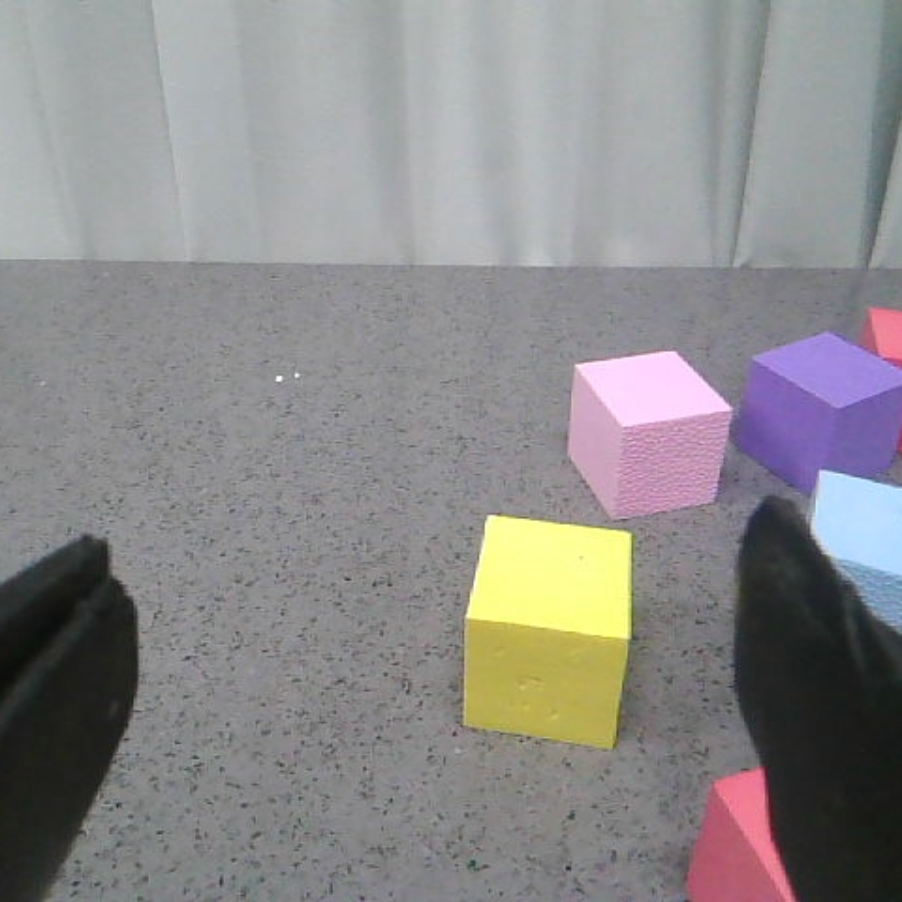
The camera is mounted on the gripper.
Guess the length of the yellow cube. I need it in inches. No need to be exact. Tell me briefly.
My estimate is 3 in.

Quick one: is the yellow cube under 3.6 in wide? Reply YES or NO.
YES

